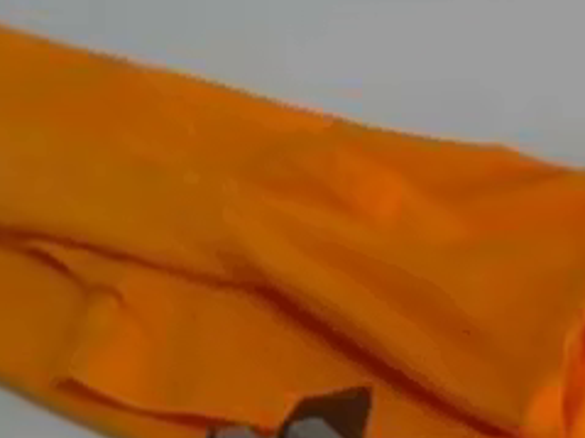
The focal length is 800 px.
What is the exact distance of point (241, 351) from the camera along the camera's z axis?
297 millimetres

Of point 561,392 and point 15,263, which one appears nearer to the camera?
point 561,392

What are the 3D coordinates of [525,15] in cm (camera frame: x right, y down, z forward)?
(12.4, -11.0, 41.5)

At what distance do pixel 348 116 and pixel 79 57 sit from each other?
12.7 cm

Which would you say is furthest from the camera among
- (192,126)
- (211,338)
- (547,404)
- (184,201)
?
(192,126)

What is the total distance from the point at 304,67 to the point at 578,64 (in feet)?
0.45

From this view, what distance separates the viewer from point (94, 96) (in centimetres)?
38.6

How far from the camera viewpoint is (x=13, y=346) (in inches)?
12.35

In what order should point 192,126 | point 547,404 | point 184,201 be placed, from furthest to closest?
point 192,126 → point 184,201 → point 547,404

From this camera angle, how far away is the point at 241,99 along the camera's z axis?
373 millimetres

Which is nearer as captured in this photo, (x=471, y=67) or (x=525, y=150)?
(x=525, y=150)

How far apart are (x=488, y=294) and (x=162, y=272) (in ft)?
0.41

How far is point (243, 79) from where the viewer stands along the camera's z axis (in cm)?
40.0

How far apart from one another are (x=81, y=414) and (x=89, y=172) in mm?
104

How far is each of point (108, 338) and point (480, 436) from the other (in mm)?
136

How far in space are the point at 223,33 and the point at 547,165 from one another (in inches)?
7.24

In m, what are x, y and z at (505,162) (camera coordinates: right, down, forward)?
(0.090, -0.024, 0.329)

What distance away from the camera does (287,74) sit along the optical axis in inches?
15.70

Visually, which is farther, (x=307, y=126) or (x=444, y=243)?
(x=307, y=126)

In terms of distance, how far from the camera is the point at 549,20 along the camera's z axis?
0.41m

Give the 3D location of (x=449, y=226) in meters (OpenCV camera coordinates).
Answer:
(0.062, 0.003, 0.312)

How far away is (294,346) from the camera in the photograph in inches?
11.62

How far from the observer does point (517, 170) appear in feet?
1.07
